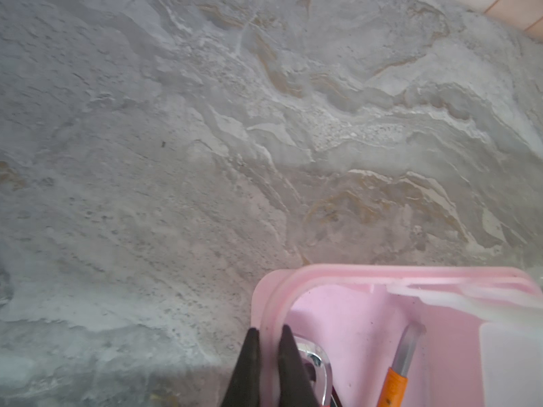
**Question:** Which is nearer to us in this shot, point (37, 255) or point (297, 127)?
**Answer:** point (37, 255)

**Question:** Less than 80 mm from the camera: is that where the pink box at (355, 317) is? Yes or no?
**Answer:** no

**Question:** How far would I have to move to get from the pink box at (355, 317) to point (330, 230) in a straight line? No need to be exact.
**Answer:** 58 mm

**Question:** From where the camera stands, is point (136, 238) or point (338, 197) closer?
**Answer:** point (136, 238)

